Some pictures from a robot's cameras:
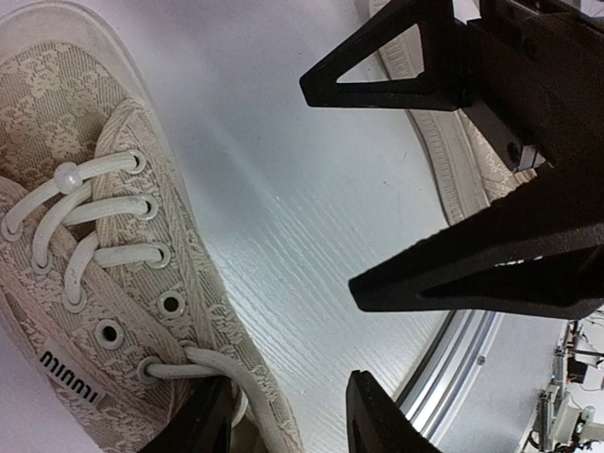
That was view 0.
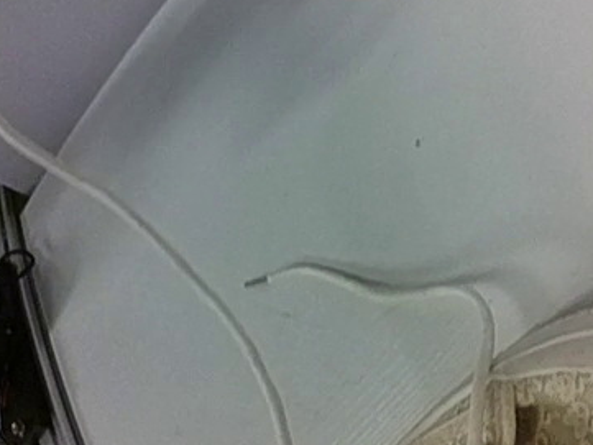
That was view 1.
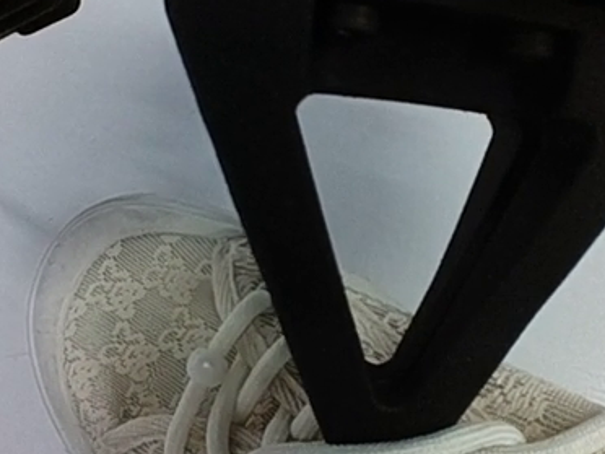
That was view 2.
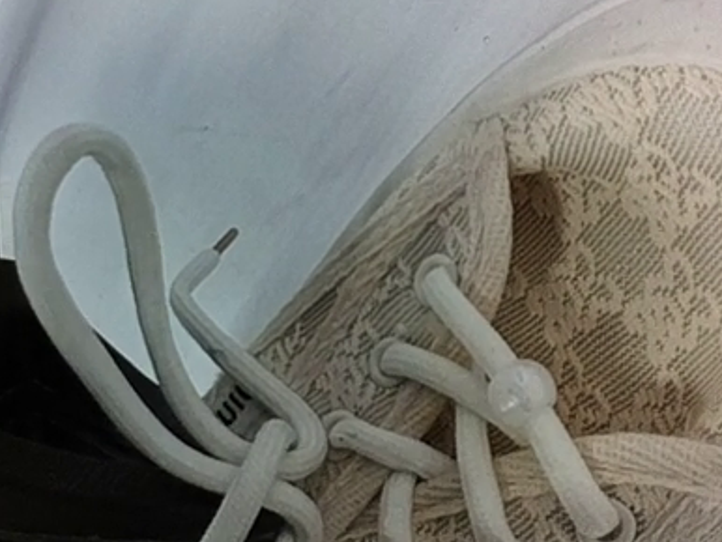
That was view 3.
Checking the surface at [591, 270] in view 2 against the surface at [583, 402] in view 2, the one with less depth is the surface at [583, 402] in view 2.
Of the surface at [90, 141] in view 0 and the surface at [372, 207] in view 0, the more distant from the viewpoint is the surface at [372, 207] in view 0.
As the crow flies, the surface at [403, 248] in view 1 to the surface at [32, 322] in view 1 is 0.367 m.
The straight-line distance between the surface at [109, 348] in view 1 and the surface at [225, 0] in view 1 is 0.298 m.
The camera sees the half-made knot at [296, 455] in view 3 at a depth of 0.099 m.
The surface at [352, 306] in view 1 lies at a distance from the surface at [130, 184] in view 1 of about 0.246 m.
